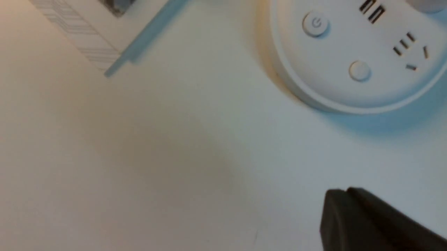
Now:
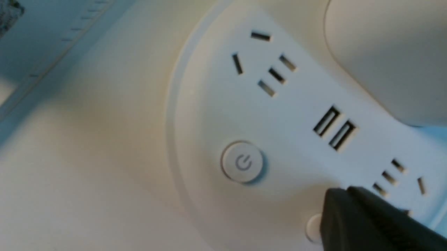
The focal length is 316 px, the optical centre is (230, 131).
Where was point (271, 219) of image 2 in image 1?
[328, 60]
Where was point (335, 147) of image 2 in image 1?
[372, 22]
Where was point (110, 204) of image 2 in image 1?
[226, 60]
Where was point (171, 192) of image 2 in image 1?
[263, 57]
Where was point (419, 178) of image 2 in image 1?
[424, 47]
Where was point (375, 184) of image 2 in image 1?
[394, 47]
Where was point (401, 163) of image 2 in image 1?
[413, 35]
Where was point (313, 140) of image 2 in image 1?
[358, 16]
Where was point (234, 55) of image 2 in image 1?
out of view
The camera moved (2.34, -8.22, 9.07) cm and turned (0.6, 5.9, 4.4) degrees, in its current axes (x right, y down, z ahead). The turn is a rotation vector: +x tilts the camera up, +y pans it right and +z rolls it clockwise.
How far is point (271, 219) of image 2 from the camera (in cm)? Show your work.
In image 1: (328, 60)
Lens distortion: small
Corrected for the turn = (328, 60) rotated by (-0.6, -5.9, -4.4) degrees = (288, 59)
Shift in y = 59 − 219 = -160 px
Pixels from centre = 59 − 131 = -72 px
Depth = (focal length × move down − pixels from centre × move ahead) / shift = (316 × (-8.22) − (-72) × 9.07) / (-160) = (-2597.52 − (-653.04)) / (-160) = -1944.48 / (-160) = 12.2 cm
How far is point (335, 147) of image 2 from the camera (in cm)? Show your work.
In image 1: (372, 22)
Lens distortion: small
Corrected for the turn = (372, 22) rotated by (-0.6, -5.9, -4.4) degrees = (326, 21)
Shift in y = 21 − 147 = -126 px
Pixels from centre = 21 − 131 = -110 px
Depth = (focal length × move down − pixels from centre × move ahead) / shift = (316 × (-8.22) − (-110) × 9.07) / (-126) = (-2597.52 − (-997.7)) / (-126) = -1599.82 / (-126) = 12.7 cm
